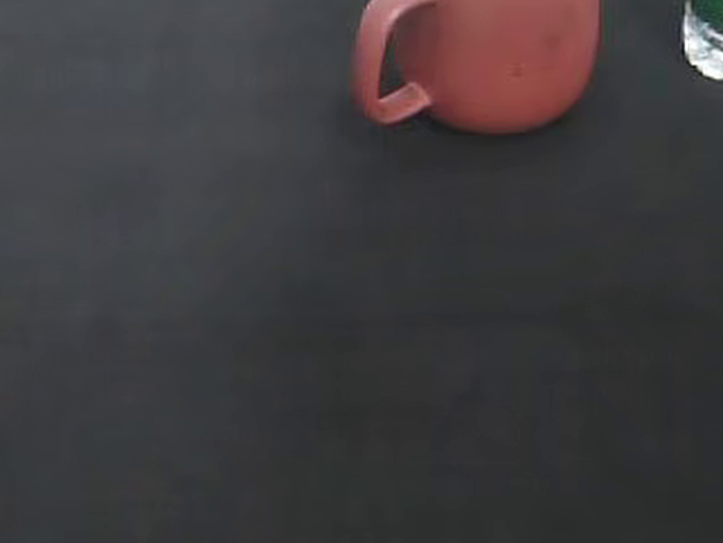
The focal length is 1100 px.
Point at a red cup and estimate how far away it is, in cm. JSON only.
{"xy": [489, 19], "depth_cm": 44.2}
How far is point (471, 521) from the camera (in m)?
0.347
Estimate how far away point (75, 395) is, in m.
0.382
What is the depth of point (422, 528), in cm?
34.5
